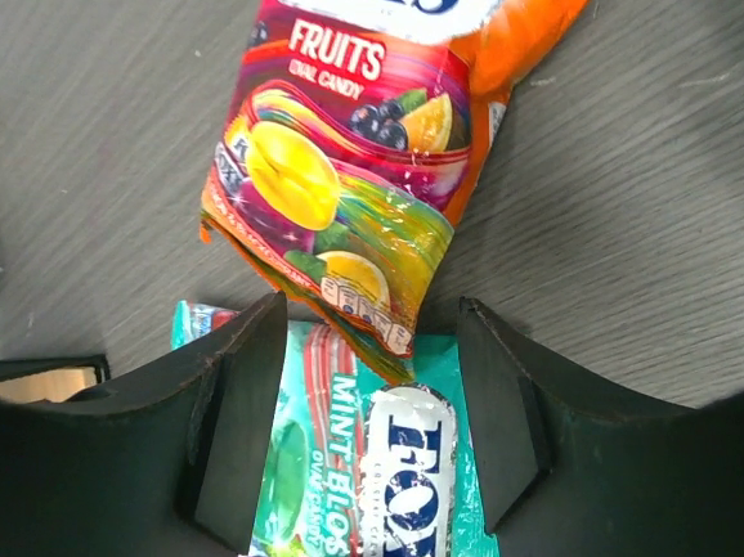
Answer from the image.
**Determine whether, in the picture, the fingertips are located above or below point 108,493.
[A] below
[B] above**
[B]

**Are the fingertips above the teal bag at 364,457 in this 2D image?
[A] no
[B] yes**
[B]

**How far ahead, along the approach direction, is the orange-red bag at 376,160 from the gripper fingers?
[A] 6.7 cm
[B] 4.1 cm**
[B]

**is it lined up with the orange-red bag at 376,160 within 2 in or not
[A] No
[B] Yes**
[B]

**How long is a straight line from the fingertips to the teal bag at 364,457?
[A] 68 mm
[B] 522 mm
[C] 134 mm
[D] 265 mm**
[A]

